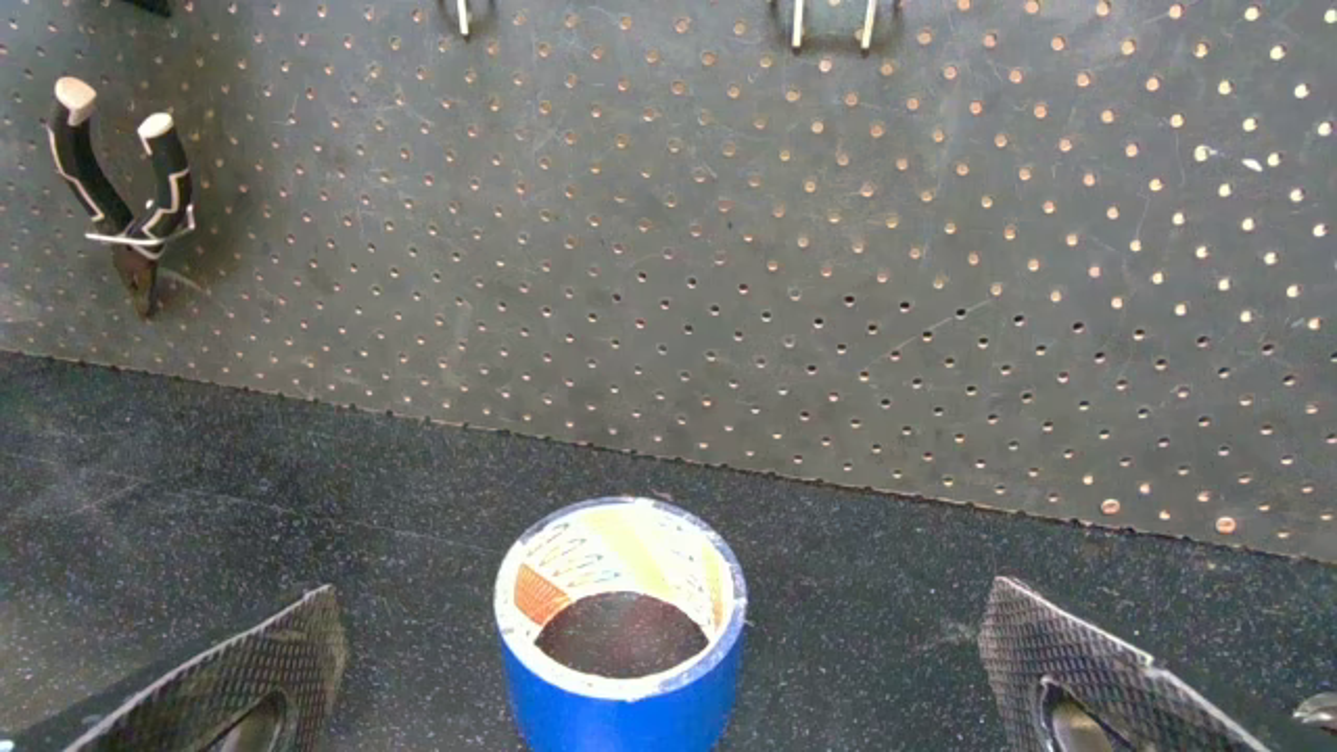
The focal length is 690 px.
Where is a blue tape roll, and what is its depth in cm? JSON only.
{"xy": [581, 711], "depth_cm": 20.8}
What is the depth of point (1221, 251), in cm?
28.5
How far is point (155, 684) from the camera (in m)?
0.067
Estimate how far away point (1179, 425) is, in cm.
31.6
